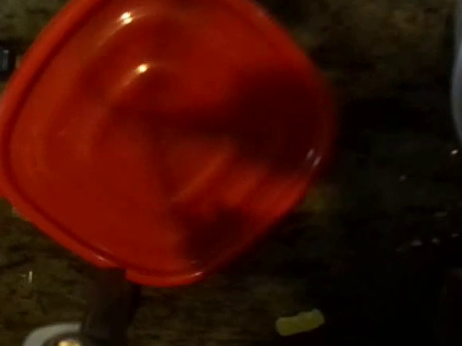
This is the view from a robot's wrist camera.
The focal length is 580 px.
Q: the red plastic lid, width
Tell me briefly.
A: Side to side, the width of the red plastic lid is about 156 millimetres.
Q: How far into the scene is the red plastic lid, counting from the camera? Tell me briefly.
A: The red plastic lid has a depth from the camera of 298 millimetres.
